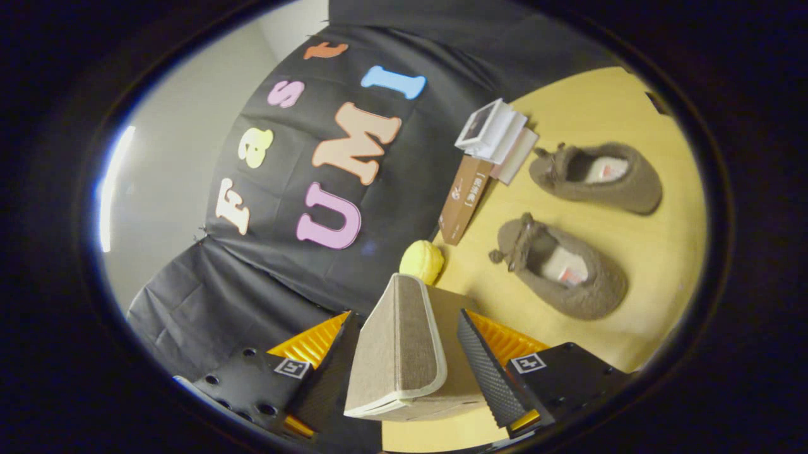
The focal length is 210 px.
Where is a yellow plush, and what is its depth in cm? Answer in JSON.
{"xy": [421, 259], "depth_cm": 55.7}
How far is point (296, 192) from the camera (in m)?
0.87
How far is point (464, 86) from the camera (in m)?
0.71
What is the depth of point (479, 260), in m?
0.43
